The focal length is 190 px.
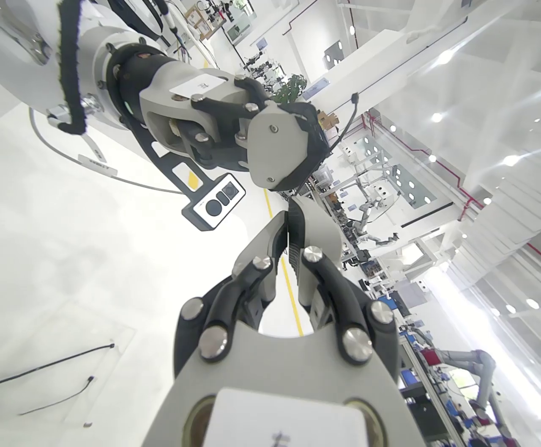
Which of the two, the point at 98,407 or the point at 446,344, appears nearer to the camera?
the point at 98,407

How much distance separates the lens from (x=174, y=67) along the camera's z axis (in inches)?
5.37

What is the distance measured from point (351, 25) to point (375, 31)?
1.057 meters

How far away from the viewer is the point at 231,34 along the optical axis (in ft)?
19.351

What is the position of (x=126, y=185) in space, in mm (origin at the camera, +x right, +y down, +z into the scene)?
(-348, -51, 407)

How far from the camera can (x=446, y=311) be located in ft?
18.151

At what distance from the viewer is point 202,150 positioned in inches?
4.71

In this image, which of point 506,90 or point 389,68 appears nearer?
point 506,90

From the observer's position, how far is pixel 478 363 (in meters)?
2.338

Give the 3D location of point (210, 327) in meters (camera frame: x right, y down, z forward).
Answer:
(-0.025, 0.038, 0.060)

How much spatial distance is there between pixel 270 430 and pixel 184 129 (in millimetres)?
143

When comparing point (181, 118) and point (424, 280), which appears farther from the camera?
point (424, 280)

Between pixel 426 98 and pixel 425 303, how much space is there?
5889 mm

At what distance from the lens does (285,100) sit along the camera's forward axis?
539.5cm

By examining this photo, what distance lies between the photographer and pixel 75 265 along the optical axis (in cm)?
27.6

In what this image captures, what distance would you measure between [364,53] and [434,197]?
4645mm

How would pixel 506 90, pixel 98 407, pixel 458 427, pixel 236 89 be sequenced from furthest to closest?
1. pixel 506 90
2. pixel 458 427
3. pixel 98 407
4. pixel 236 89

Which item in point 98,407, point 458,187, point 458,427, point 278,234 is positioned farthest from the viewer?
point 458,187

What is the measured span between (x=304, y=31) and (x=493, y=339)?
1040.1 cm

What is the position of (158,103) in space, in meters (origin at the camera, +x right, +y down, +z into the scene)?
(-0.081, -0.066, 0.118)

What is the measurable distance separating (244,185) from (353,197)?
3332 millimetres

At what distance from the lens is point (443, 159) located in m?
5.516

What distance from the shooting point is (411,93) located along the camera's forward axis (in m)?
5.516
